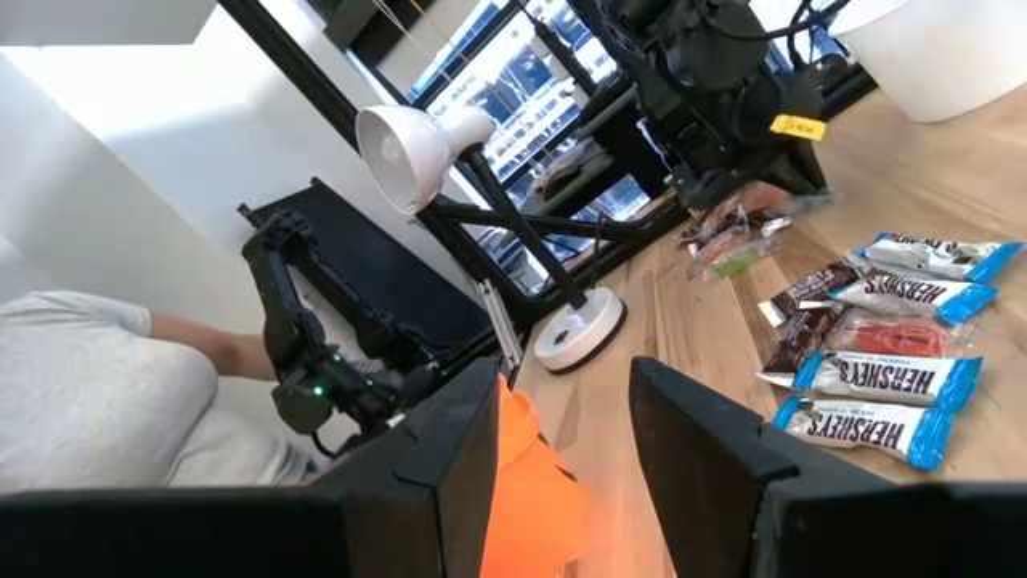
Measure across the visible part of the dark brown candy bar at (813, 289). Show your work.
True span ≈ 7.3 cm
Edge pixels: (764, 316), (853, 268)
Span in the image = √((853 - 764)² + (316 - 268)²) = 101 px
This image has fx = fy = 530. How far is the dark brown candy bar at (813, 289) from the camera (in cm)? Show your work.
Depth = focal length · true span / span in the image = 530 · 7.3 / 101 = 38.3 cm
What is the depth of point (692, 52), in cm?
40.7
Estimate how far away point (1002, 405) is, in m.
0.24
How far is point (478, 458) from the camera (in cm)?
8.1
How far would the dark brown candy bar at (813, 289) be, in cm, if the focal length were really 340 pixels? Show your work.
Depth = focal length · true span / span in the image = 340 · 7.3 / 101 = 24.6 cm
